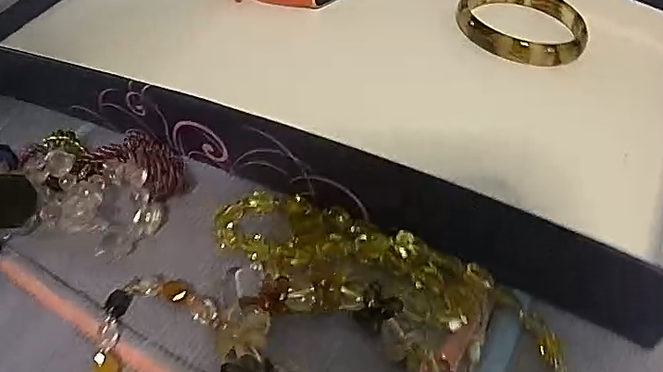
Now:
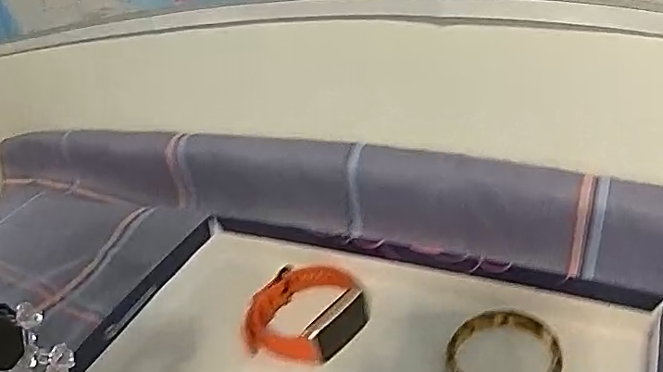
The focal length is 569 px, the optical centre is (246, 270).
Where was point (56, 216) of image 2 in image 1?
out of view
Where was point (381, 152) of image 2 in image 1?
out of view
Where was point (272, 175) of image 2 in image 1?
out of view
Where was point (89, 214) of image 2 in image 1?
out of view
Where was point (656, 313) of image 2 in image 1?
out of view
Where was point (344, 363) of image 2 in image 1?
[341, 10]
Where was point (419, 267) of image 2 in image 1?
out of view
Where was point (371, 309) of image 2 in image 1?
out of view
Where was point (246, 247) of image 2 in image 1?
out of view
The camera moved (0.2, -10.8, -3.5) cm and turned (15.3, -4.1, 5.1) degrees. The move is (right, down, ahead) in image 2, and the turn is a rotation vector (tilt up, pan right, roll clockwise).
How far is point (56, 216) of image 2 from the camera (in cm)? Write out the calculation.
In image 1: out of view, so can't triangulate
Estimated depth ≈ 51.8 cm
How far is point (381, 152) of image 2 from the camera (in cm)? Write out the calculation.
In image 1: out of view, so can't triangulate
Estimated depth ≈ 38.4 cm
